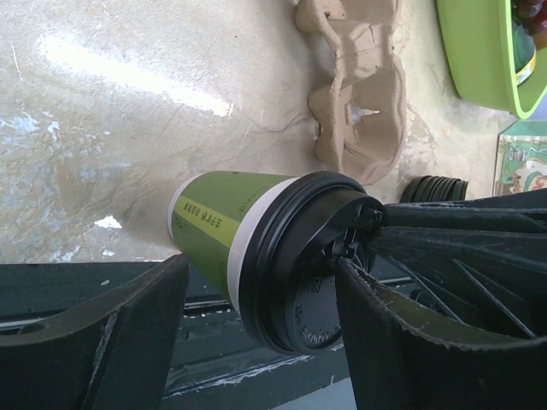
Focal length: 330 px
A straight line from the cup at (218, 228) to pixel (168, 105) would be 9.9 cm long.
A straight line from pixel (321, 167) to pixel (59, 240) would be 21.1 cm long.
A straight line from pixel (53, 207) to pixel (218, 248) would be 10.1 cm long.
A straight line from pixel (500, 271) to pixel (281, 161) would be 17.8 cm long.
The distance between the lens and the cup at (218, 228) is 15.5 cm.
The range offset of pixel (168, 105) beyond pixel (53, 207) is 2.8 cm.
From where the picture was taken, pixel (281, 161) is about 27.6 cm away.
